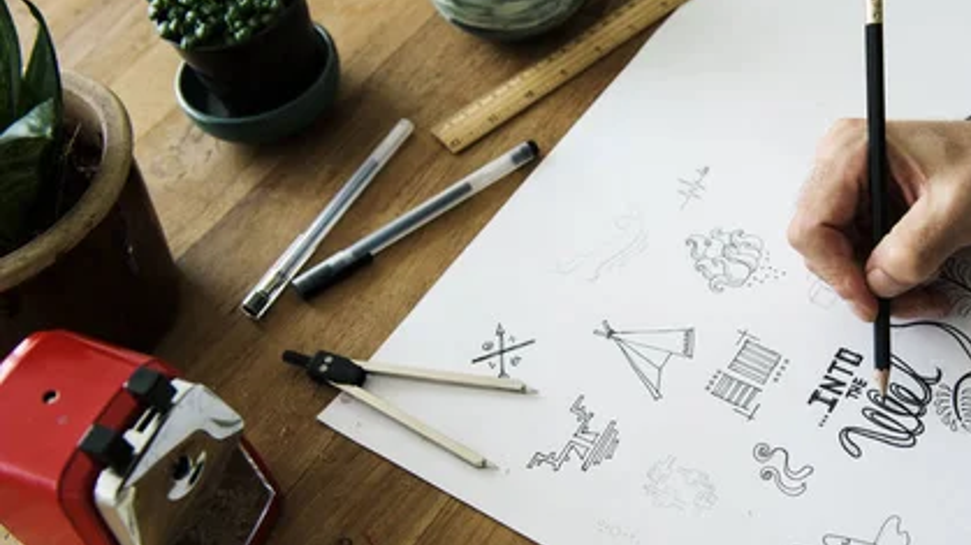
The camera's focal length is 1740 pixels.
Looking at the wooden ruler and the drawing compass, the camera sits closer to the drawing compass.
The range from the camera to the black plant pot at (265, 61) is 0.87 meters.
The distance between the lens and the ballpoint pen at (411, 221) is 0.88 meters.
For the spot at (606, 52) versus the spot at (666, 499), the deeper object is the spot at (606, 52).
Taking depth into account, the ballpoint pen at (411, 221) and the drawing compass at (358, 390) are 0.10 meters apart.
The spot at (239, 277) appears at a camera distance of 0.87 meters.
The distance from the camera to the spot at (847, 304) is 0.84 meters.
